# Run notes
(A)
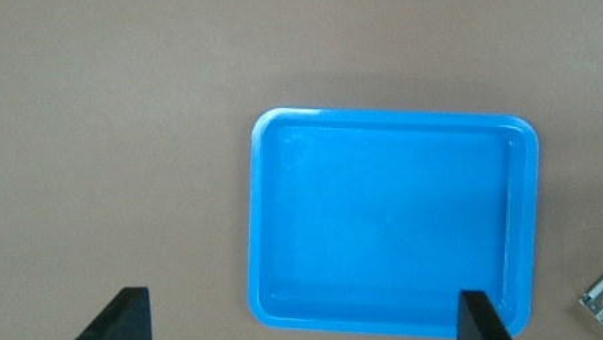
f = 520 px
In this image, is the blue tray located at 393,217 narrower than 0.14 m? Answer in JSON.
{"answer": false}
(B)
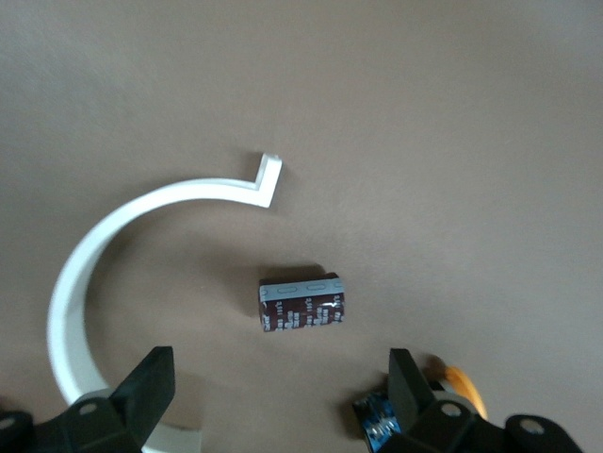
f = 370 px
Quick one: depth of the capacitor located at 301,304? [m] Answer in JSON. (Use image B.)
{"answer_m": 0.200}
